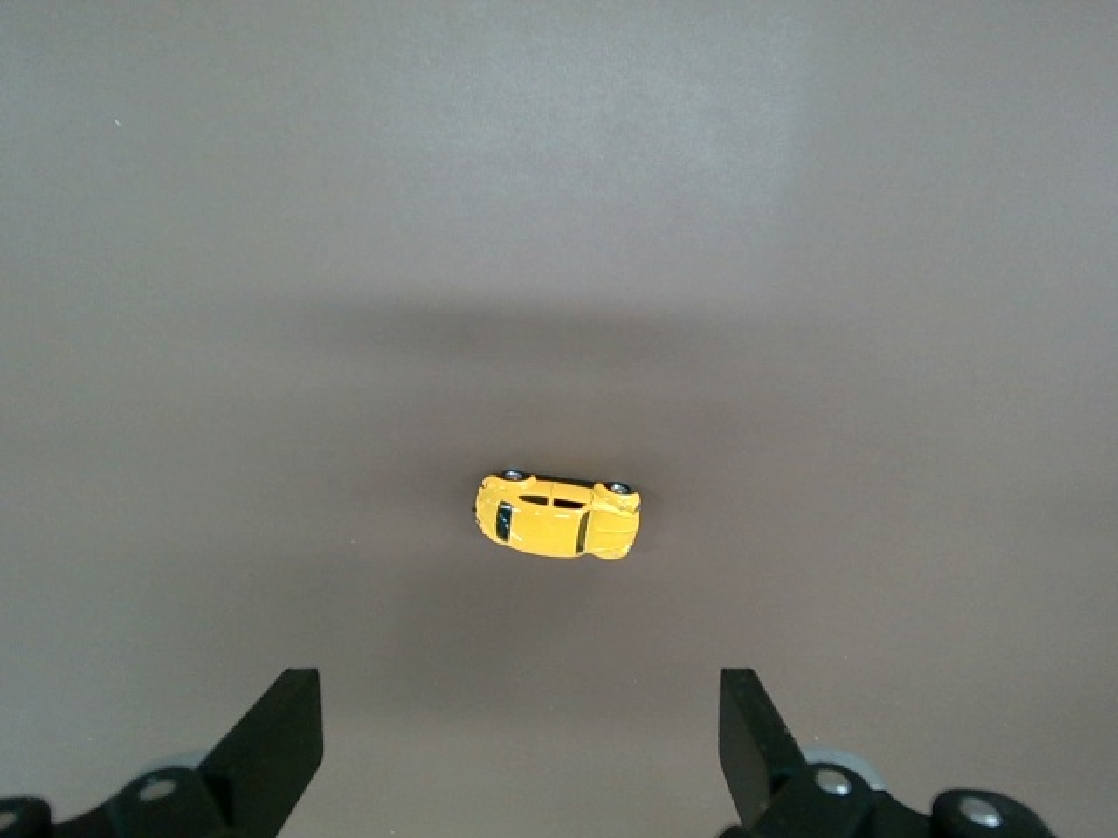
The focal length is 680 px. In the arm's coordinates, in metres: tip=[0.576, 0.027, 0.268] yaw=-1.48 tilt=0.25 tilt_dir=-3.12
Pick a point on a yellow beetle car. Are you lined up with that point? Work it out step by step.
Yellow beetle car: pixel (533, 514)
Where the gripper would land: (554, 380)
Offset right in the picture ~ -0.013 m
Offset up in the picture ~ -0.073 m
Picture right, in the arm's axes = (cos(yaw), sin(yaw)) = (cos(-1.48), sin(-1.48)) = (0.091, -0.996)
Picture up, in the arm's axes = (-sin(yaw), cos(yaw)) = (0.996, 0.091)
Move = offset right * picture right + offset up * picture up = -0.013 * (0.091, -0.996) + (-0.073) * (0.996, 0.091) = (-0.074, 0.006) m
Goal = tip + move = (0.576, 0.027) + (-0.074, 0.006) = (0.502, 0.033) m
Distance to move = sqrt((-0.074)**2 + 0.006**2) = 0.074 m
Lined up (within 0.02 m)? 0.074 >= 0.02, so no
